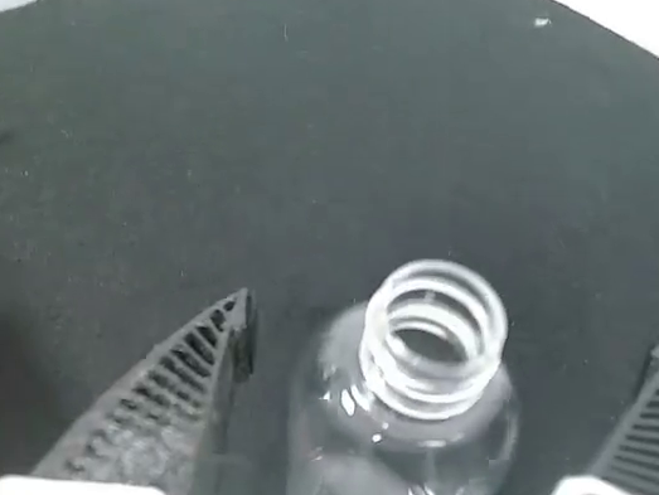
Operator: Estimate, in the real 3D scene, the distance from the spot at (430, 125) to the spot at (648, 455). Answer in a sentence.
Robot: The estimated distance from the spot at (648, 455) to the spot at (430, 125) is 8.0 inches.
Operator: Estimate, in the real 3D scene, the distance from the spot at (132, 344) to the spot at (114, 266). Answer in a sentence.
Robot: The estimated distance from the spot at (114, 266) to the spot at (132, 344) is 1.4 inches.
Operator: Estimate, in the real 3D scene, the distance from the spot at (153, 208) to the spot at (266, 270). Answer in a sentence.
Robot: The estimated distance from the spot at (266, 270) to the spot at (153, 208) is 2.2 inches.
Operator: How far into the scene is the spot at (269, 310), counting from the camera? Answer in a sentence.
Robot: The camera sees the spot at (269, 310) at a depth of 8.2 inches.
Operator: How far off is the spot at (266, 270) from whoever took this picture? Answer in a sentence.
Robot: The distance between the lens and the spot at (266, 270) is 8.6 inches.
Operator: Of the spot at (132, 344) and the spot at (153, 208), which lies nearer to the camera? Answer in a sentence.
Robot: Looking at the spot at (132, 344) and the spot at (153, 208), the camera sits closer to the spot at (132, 344).
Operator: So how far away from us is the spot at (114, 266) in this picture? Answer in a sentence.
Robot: The distance from the camera to the spot at (114, 266) is 8.6 inches.
